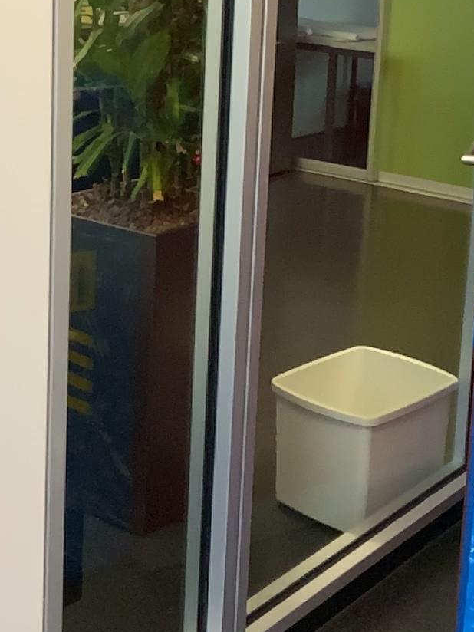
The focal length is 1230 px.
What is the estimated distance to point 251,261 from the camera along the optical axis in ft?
6.90

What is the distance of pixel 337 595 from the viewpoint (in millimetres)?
2627

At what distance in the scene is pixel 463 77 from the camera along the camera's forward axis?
281cm

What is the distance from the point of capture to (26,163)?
163cm

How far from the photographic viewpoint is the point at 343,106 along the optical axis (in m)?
2.69

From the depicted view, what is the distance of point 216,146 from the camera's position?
2.06 metres

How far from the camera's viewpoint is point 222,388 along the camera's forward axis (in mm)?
2192

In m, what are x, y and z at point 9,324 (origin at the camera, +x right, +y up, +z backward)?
(-0.31, -0.01, -1.69)

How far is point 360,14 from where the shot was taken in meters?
2.76

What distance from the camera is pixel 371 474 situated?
299 centimetres
